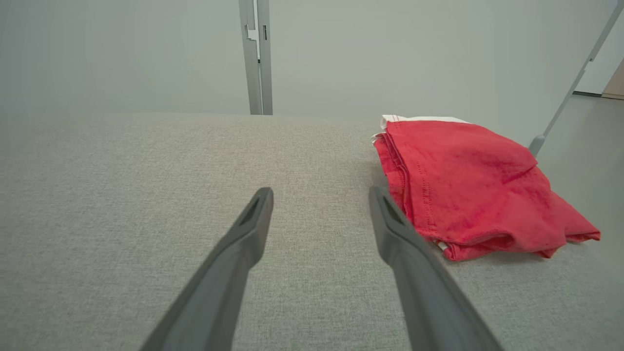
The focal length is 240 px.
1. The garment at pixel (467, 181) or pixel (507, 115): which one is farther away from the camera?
Pixel (507, 115).
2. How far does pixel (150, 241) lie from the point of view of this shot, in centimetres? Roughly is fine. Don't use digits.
Twenty-one centimetres.
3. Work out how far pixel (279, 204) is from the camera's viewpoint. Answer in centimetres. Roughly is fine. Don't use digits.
Twenty-six centimetres.
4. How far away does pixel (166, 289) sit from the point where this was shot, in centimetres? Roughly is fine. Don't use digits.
Eighteen centimetres.
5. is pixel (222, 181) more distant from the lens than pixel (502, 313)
Yes.
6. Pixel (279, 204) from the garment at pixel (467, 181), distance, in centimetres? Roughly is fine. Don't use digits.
Nineteen centimetres.
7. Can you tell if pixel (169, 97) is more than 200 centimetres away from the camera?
No.
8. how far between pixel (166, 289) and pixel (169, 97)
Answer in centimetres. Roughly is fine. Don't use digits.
Sixty-eight centimetres.
